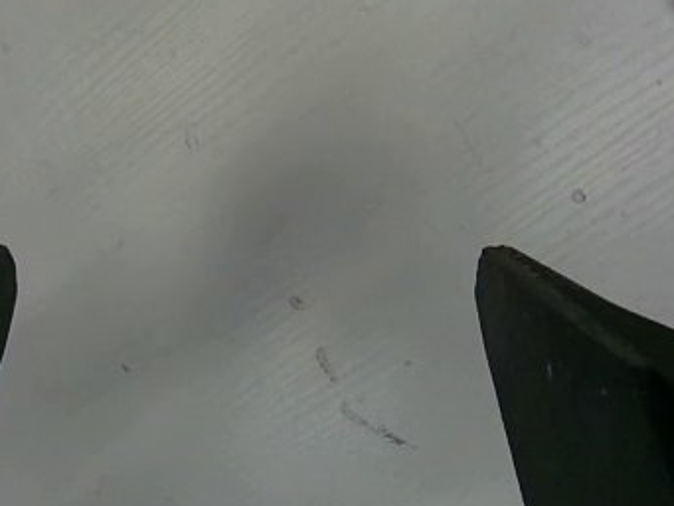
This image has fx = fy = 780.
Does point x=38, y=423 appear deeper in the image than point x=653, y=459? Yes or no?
yes
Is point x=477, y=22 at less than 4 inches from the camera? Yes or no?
no
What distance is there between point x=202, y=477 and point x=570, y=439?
approx. 7.0 inches
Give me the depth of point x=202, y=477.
approx. 10.4 inches
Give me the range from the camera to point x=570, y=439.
approx. 4.4 inches
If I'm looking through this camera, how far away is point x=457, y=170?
approx. 9.4 inches
